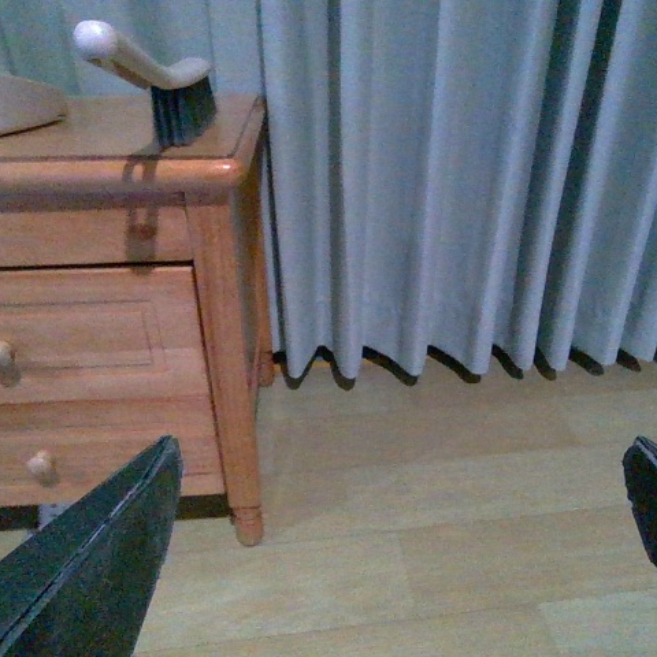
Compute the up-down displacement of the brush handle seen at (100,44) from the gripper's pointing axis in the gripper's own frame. up by 5.7 cm
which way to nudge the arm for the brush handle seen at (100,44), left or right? left
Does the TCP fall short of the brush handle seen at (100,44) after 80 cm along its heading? no
